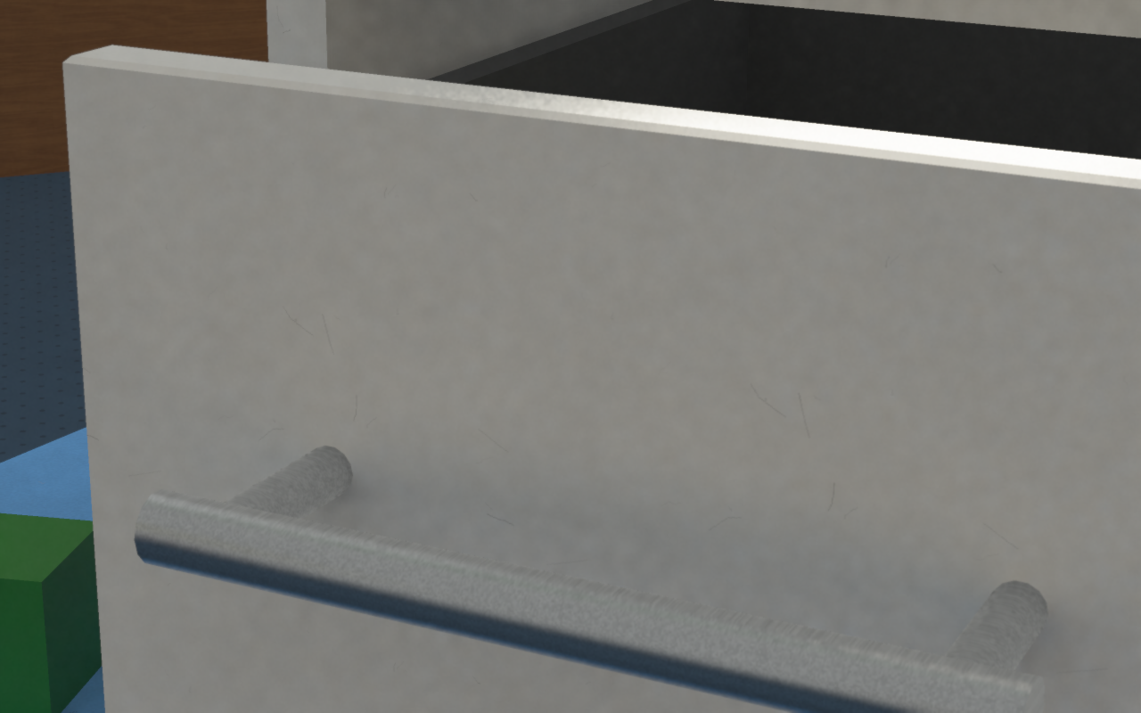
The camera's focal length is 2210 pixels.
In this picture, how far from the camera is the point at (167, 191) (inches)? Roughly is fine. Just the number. 13
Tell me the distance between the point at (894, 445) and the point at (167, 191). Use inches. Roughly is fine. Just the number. 5
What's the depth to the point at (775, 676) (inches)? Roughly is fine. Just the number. 11
